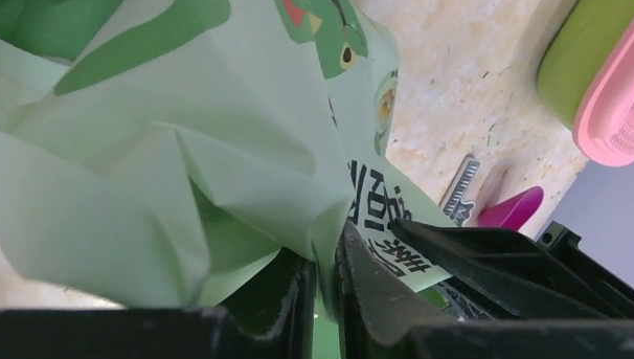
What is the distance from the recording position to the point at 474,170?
53.8 centimetres

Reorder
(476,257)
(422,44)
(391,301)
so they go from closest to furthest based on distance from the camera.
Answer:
(391,301) < (476,257) < (422,44)

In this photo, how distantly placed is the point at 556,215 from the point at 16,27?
91.9cm

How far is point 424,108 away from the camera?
0.419 m

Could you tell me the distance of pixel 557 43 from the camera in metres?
0.470

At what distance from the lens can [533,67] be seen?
487 mm

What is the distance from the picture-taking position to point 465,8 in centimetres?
37.2

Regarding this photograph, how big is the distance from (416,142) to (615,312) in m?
0.271

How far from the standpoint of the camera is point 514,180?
63.5cm

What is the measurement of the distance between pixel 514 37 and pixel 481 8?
0.241 ft

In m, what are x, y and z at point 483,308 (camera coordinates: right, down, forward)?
(0.076, 0.058, 0.203)

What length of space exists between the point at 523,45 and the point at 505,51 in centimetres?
2.8

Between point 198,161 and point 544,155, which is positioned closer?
point 198,161

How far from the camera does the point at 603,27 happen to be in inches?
16.76

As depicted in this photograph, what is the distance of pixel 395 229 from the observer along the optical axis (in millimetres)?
210

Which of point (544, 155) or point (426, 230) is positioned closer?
point (426, 230)

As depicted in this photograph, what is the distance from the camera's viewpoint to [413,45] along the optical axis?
362 millimetres

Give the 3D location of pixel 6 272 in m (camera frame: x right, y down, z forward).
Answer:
(-0.188, 0.057, 0.277)

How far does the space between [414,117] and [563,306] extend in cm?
25.6

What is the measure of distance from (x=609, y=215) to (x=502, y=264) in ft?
2.423

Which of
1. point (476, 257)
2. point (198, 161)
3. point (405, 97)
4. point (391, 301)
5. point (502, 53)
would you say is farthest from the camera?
point (502, 53)

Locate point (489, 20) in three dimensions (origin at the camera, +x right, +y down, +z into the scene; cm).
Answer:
(15.4, -14.2, 39.8)

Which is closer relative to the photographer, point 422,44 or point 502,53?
point 422,44
